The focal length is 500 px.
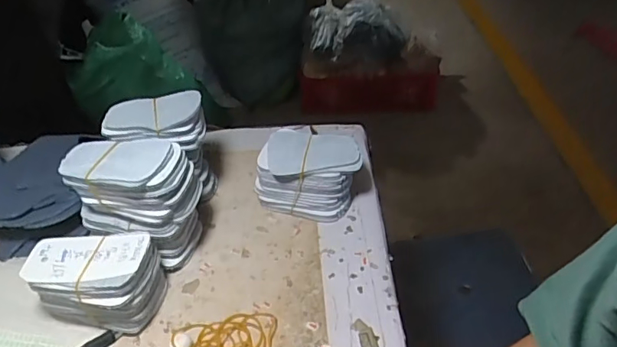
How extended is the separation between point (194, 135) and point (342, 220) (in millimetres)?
177

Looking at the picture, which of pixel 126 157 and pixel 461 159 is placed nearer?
pixel 126 157

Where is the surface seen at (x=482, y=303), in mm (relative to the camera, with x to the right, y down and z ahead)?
(286, 213, 818)

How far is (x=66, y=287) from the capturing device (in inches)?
16.34

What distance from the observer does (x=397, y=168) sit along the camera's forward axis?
1749mm

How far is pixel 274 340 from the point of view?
1.408ft

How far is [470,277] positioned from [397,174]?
90.0cm

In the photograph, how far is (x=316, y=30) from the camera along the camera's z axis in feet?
6.372

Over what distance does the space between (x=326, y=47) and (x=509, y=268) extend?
4.235 feet

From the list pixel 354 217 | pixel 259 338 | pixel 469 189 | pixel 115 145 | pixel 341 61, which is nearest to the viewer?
pixel 259 338

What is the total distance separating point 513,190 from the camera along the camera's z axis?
1.801 m

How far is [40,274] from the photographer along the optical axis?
1.377 feet

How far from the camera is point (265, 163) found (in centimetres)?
52.7

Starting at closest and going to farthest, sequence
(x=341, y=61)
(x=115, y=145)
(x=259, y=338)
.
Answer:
(x=259, y=338), (x=115, y=145), (x=341, y=61)

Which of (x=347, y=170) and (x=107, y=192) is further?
(x=347, y=170)

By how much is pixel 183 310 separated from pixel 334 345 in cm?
14.2

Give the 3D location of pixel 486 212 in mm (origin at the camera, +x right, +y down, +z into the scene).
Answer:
(617, 137, 1726)

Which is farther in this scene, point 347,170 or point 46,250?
point 347,170

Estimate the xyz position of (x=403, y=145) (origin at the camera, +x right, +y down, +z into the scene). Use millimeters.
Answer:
(350, -103, 1840)

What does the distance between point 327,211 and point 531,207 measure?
146.6cm

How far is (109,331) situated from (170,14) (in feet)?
6.113

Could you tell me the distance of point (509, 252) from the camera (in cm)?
88.0

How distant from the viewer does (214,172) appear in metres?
0.603
